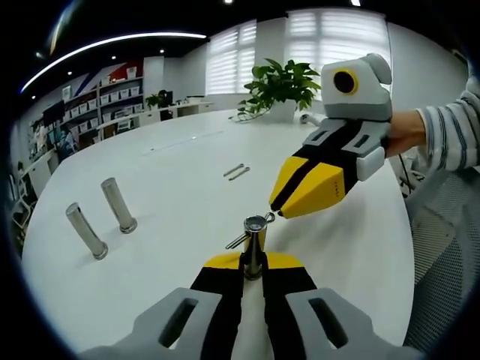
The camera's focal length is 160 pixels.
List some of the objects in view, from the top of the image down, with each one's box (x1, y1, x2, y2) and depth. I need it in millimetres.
white window blind: [206, 22, 256, 94], 2680 mm
green potted plant: [238, 58, 321, 122], 678 mm
white storage bin: [124, 106, 134, 116], 3255 mm

